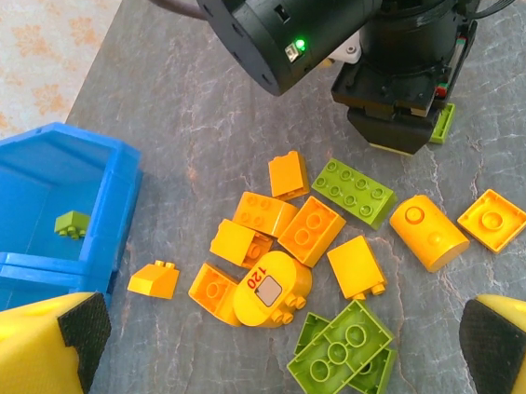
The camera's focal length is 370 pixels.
- After turning the picture upside down, would the small green square brick at (x=370, y=381) end up nearer the bottom edge than the green lego at (x=352, y=190)?
= no
- Ranking the objects by how close they appear to the image's bottom edge, closest first, does the green lego at (x=352, y=190) rank above the small green square brick at (x=370, y=381)?
= no
